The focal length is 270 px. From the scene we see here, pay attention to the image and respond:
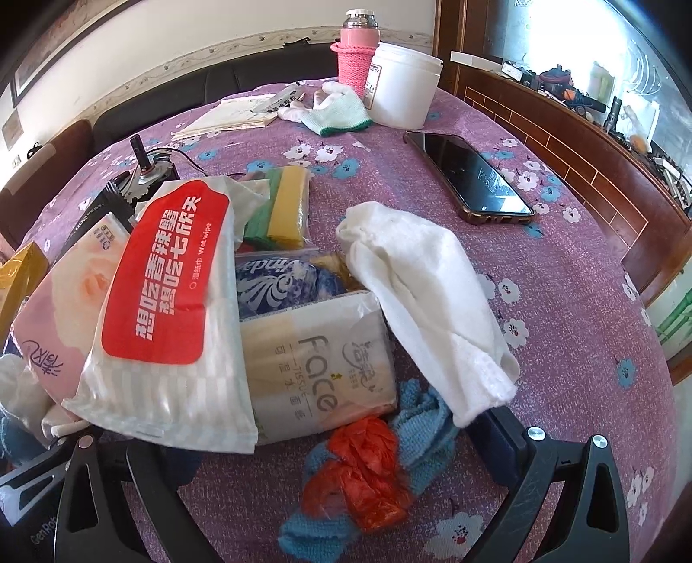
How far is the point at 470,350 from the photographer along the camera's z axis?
78 mm

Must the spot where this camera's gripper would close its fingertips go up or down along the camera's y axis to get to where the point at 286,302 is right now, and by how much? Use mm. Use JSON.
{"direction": "up", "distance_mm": 35}

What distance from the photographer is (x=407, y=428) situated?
0.081 meters

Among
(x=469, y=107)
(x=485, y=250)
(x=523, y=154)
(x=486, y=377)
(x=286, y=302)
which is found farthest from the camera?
(x=469, y=107)

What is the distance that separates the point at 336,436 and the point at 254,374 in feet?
0.119

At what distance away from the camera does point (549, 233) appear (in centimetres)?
17.3

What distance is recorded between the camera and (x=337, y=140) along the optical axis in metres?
0.240

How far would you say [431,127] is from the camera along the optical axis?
0.279 m

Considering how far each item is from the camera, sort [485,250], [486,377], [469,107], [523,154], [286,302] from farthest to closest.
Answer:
[469,107] → [523,154] → [485,250] → [286,302] → [486,377]

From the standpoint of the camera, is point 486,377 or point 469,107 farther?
point 469,107

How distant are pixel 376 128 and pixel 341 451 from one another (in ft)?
1.039

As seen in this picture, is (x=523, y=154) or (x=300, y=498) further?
(x=523, y=154)

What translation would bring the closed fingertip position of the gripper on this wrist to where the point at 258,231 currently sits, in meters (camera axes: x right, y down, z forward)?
(-0.051, -0.077, 0.020)

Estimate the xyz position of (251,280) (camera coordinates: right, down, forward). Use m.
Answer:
(-0.042, -0.008, 0.118)

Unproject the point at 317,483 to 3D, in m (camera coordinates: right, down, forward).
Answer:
(-0.008, 0.063, 0.075)

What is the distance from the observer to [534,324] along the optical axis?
12.9 centimetres

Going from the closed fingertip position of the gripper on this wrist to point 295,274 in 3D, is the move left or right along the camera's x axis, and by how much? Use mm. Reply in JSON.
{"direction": "left", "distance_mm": 21}

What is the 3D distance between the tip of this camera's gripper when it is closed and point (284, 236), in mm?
83

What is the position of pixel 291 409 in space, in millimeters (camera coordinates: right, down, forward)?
(-17, 38, 85)

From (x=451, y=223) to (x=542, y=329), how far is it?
98 mm

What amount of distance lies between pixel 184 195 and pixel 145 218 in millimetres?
19

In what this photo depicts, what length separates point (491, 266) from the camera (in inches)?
6.04

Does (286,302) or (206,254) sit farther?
(286,302)

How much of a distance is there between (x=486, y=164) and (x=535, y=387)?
0.733 ft

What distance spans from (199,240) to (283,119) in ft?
1.077

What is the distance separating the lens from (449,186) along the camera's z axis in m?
0.193

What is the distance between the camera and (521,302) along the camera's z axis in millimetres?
138
